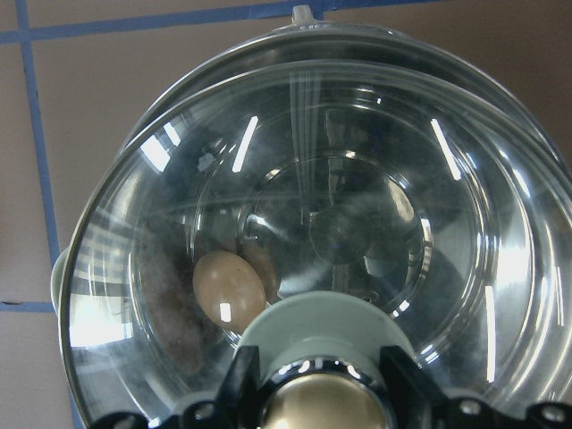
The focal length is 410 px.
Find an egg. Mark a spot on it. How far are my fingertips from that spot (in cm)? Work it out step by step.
Where the fingertips would meet: at (319, 367), depth ≈ 16.0 cm
Egg: at (227, 285), depth ≈ 26.2 cm
Ahead = object depth - fingertip depth = 26.2 - 16.0 = 10.2 cm
Right of the fingertips ≈ -5.1 cm
Down from the fingertips ≈ -1.3 cm
Straight-line distance = √(ahead² + right² + down²) = √(10.2² + (-5.1)² + (-1.3)²) = 11.5 cm
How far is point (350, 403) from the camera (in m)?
0.125
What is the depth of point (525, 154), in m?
0.172
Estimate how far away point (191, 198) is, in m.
0.243
